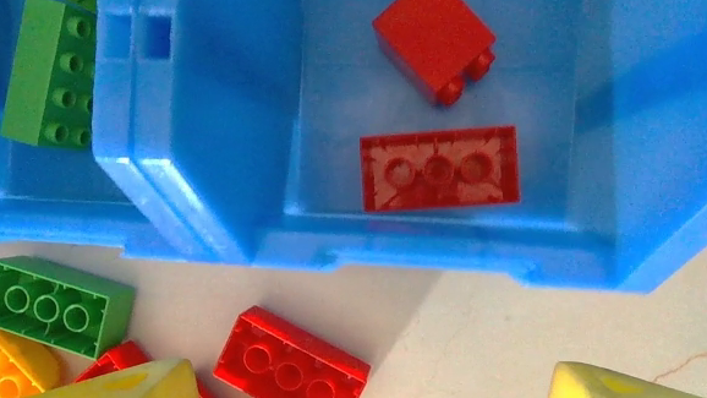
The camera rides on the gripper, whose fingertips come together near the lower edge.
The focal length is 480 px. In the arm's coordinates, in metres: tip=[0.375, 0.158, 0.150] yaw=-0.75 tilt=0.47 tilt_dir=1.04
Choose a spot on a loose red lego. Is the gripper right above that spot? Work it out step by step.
Loose red lego: at (291, 371)
Spot straight below the gripper: (403, 280)
Gap right in the picture ≈ -0.049 m
Gap up in the picture ≈ -0.039 m
Picture right, in the arm's axes = (cos(yaw), sin(yaw)) = (cos(-0.75), sin(-0.75)) = (0.732, -0.682)
Picture up, in the arm's axes = (-sin(yaw), cos(yaw)) = (0.682, 0.732)
Move = gap right * picture right + gap up * picture up = -0.049 * (0.732, -0.682) + (-0.039) * (0.682, 0.732) = (-0.062, 0.005) m
Goal = tip + move = (0.375, 0.158) + (-0.062, 0.005) = (0.313, 0.163) m
Distance to move = sqrt((-0.062)^2 + 0.005^2) = 0.062 m
Lined up (within 0.02 m)? 0.062 >= 0.02, so no
